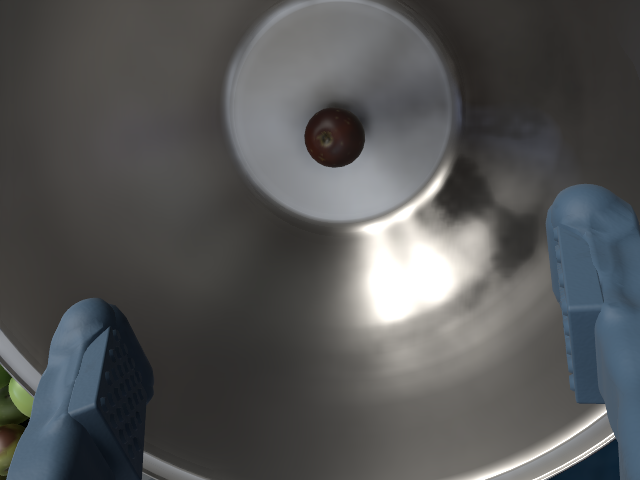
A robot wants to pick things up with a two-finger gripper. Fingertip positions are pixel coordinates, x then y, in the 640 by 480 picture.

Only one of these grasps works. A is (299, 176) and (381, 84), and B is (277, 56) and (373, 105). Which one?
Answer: A

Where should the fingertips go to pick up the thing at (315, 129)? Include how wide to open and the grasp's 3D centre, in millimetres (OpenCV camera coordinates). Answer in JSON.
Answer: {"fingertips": [[292, 105], [382, 158]], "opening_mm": 50, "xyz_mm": [9, -52, 270]}

